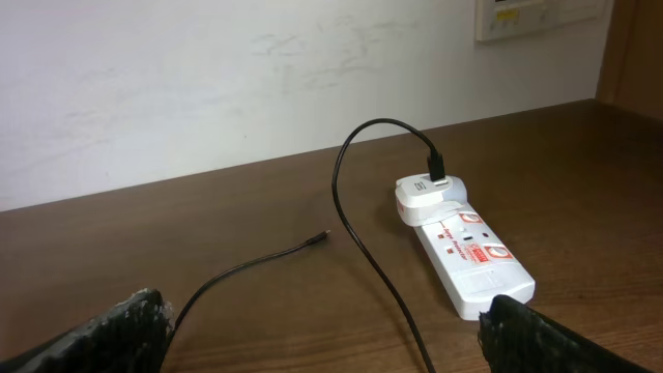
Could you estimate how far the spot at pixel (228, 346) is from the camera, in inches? Approx. 11.4 inches
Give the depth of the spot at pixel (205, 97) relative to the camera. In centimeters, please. Approx. 56.8 centimeters
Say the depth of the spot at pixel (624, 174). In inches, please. Approx. 16.1 inches
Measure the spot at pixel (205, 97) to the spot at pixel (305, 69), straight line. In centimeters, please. Approx. 17.5 centimeters
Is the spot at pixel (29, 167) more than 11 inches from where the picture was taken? Yes
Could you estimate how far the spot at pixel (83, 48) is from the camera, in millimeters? Approx. 514 millimeters
